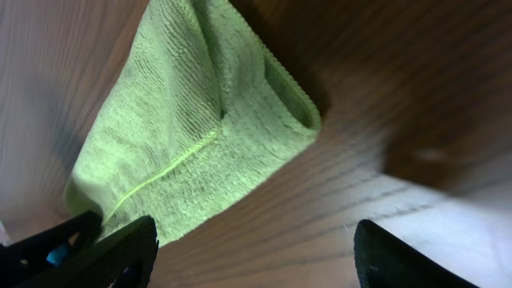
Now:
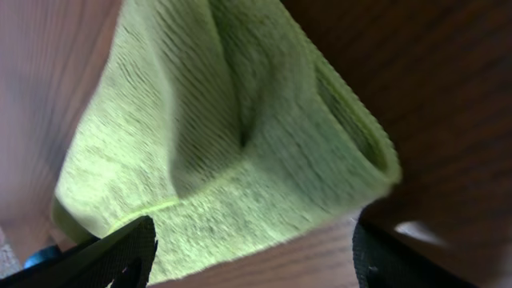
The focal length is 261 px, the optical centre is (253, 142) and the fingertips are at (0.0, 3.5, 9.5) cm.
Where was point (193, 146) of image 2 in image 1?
[186, 113]
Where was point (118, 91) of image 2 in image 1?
[133, 80]
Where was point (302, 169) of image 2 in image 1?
[257, 126]
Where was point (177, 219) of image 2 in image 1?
[176, 186]
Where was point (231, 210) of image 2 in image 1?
[216, 169]
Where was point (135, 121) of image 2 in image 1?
[144, 103]
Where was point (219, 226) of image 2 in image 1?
[208, 184]
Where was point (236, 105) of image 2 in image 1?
[217, 88]
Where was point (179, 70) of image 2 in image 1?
[178, 60]
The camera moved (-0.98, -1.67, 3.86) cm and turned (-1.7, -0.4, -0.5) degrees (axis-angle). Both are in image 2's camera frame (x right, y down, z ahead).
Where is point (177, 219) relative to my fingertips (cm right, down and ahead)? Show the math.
In image 1: (176, 186)
Lens distortion: small
With the camera's turn undone = (176, 186) rotated by (1.7, 0.4, 0.5) degrees = (178, 177)
Parallax in y = 177 - 219 = -42 px
Pixels from centre = 177 - 142 = 35 px
Depth = (focal length * move down - pixels from centre * move ahead) / parallax = (261 * (-1.67) - 35 * 3.86) / (-42) = (-435.87 - 135.1) / (-42) = -570.97 / (-42) = 13.6 cm
Right of the camera = (x - centre x) * depth / focal length = (177 - 253) * 13.6 / 261 = -4.0 cm
Down from the camera = (y - centre y) * depth / focal length = (219 - 142) * 13.6 / 261 = 4.0 cm
From the fingertips = (right, down, depth) - fingertips = (-4.0, 4.0, 13.6) - (0.0, 3.5, 9.5) = (-4.0, 0.5, 4.1) cm
Between the fingers? no
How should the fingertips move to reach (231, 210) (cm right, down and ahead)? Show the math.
In image 1: (216, 169)
Lens distortion: small
With the camera's turn undone = (216, 169) rotated by (1.7, 0.4, 0.5) degrees = (218, 161)
Parallax in y = 161 - 210 = -49 px
Pixels from centre = 161 - 142 = 19 px
Depth = (focal length * move down - pixels from centre * move ahead) / parallax = (261 * (-1.67) - 19 * 3.86) / (-49) = (-435.87 - 73.34) / (-49) = -509.21 / (-49) = 10.4 cm
Right of the camera = (x - centre x) * depth / focal length = (231 - 253) * 10.4 / 261 = -0.9 cm
Down from the camera = (y - centre y) * depth / focal length = (210 - 142) * 10.4 / 261 = 2.7 cm
From the fingertips = (right, down, depth) - fingertips = (-0.9, 2.7, 10.4) - (0.0, 3.5, 9.5) = (-0.9, -0.8, 0.9) cm
Between the fingers? maybe
